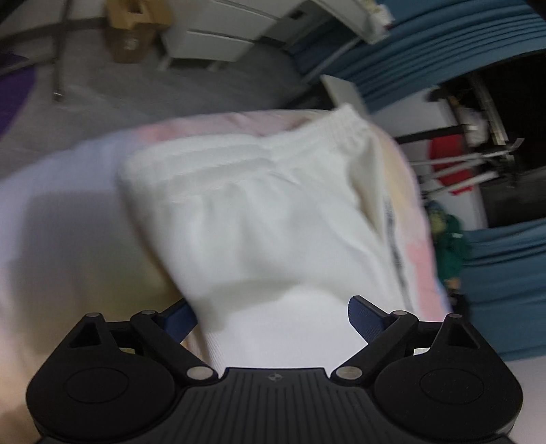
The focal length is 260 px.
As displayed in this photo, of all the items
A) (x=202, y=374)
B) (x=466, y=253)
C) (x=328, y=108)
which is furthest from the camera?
(x=466, y=253)

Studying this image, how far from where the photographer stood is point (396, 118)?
5.178ft

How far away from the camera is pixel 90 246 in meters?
0.150

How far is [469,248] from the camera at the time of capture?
141.8 cm

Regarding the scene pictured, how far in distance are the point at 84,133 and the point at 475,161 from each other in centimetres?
176.8

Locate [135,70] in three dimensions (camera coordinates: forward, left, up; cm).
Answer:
(83.7, 63.4, 76.3)

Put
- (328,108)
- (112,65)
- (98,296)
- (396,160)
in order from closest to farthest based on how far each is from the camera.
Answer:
(98,296), (396,160), (112,65), (328,108)

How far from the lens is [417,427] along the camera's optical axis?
0.036 meters

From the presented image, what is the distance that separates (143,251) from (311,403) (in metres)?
0.172

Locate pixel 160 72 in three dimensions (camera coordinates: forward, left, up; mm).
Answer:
(922, 539, 783)

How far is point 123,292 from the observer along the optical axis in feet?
0.528

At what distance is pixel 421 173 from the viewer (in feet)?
4.350

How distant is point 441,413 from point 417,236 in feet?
2.213

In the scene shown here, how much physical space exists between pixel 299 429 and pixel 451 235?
5.357ft

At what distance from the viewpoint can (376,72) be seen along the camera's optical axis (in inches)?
56.23

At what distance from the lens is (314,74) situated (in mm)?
1624

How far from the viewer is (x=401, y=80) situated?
1.360 m

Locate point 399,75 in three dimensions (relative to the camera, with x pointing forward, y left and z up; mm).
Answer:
(1342, -869, 1132)

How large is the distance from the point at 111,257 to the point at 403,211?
0.596 meters

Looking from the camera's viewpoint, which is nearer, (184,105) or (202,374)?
(202,374)

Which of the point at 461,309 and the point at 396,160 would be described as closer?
the point at 396,160

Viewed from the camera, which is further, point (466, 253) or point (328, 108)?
point (466, 253)
